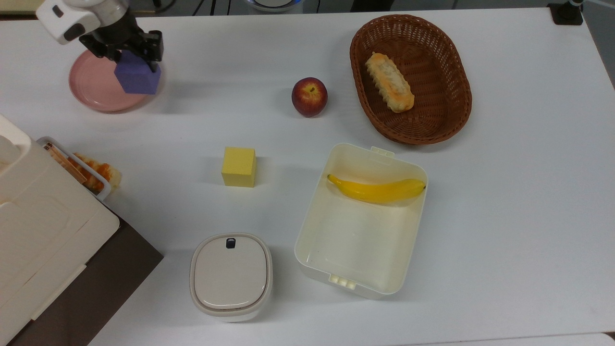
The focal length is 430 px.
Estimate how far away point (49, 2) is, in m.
0.63
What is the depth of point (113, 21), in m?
0.67
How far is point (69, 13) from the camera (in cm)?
61.8
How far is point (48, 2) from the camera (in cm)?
62.7
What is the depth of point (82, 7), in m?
0.61
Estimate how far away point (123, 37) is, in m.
0.70
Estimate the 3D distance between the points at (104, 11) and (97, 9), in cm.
1.1
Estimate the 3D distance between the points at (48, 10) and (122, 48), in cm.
14.5
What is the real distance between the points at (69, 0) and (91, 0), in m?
0.03
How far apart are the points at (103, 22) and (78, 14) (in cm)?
3.7
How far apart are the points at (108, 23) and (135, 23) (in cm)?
6.8
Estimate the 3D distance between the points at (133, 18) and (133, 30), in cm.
1.7
